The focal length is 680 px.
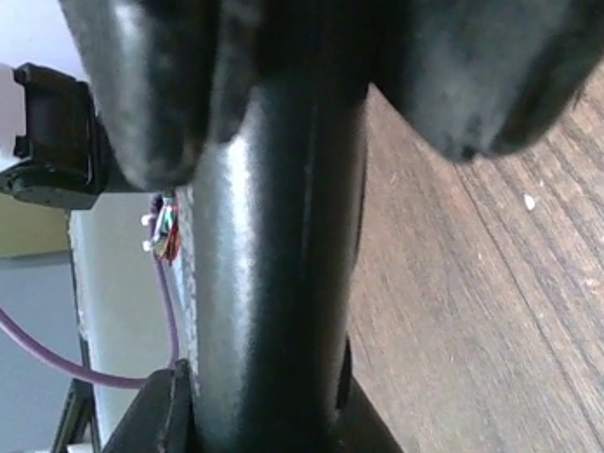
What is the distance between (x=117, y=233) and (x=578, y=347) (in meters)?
0.61

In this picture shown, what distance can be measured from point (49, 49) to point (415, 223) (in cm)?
64.9

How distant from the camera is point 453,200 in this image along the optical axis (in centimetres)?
25.5

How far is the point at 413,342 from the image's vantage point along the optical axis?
279 mm

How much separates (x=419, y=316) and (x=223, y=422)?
21.5 cm

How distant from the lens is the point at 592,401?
20.5 cm

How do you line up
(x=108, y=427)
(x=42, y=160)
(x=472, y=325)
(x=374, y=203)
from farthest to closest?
(x=108, y=427)
(x=42, y=160)
(x=374, y=203)
(x=472, y=325)

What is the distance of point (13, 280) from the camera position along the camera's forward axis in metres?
3.31

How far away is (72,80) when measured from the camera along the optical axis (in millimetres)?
456

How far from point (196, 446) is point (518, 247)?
6.85 inches

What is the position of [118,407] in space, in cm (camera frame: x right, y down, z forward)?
(-20.1, 19.7, 75.2)

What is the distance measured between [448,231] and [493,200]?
0.03m

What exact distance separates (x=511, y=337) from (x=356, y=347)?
0.322 ft

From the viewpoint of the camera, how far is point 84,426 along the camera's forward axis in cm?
89.9

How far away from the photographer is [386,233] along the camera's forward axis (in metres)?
0.29

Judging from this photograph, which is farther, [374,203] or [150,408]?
[374,203]

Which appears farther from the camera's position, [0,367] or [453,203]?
[0,367]

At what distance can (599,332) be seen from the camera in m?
0.20

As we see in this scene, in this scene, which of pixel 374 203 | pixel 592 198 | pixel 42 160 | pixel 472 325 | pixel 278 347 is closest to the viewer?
pixel 278 347

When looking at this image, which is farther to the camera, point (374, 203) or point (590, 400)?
point (374, 203)

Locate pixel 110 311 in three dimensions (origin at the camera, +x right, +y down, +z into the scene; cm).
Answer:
(-22.0, 9.6, 77.6)

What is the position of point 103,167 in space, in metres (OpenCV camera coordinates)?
(-0.140, -0.042, 0.469)

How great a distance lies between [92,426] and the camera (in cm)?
88.2
